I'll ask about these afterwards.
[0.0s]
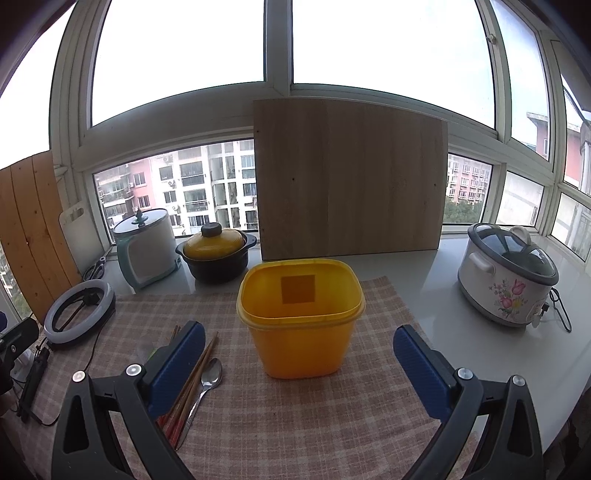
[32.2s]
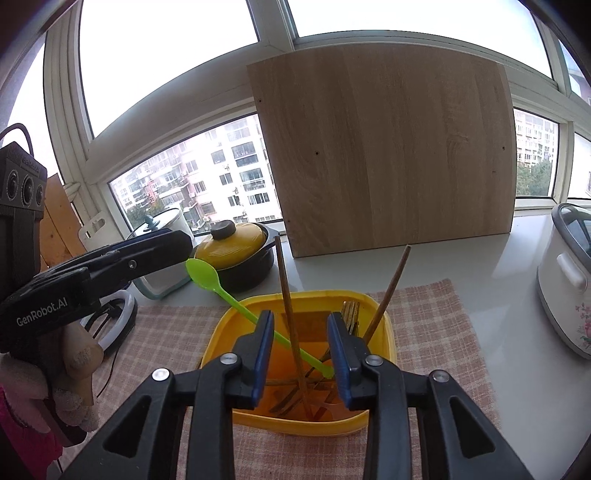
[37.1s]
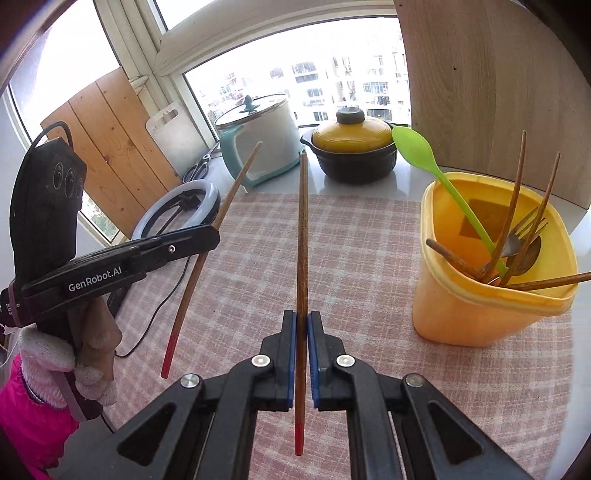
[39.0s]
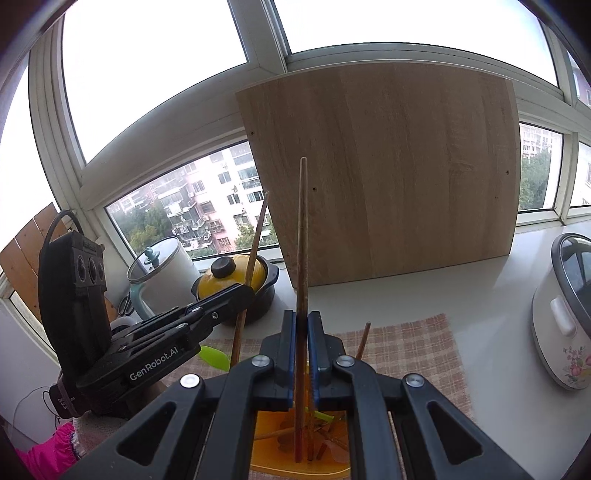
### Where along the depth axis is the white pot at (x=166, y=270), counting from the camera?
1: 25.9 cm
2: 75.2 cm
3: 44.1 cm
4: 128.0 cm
3

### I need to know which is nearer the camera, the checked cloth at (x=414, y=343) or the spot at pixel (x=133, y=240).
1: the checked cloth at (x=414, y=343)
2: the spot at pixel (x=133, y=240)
1

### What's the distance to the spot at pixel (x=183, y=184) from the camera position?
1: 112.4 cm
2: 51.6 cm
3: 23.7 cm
2

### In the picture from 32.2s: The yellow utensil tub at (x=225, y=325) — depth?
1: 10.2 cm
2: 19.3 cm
2

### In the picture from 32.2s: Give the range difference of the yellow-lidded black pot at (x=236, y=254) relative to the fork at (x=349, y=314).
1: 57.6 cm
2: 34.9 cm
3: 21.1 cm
3

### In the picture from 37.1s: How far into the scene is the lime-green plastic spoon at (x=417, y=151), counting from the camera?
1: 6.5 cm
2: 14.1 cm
2

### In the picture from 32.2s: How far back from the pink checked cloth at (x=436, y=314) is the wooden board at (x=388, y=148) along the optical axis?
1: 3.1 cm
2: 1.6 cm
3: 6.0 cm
3

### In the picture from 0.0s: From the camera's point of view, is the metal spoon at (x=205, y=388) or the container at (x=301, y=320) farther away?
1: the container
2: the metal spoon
2

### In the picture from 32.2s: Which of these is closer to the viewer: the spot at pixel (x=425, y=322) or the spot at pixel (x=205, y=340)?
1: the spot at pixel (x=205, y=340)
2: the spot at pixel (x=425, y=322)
2

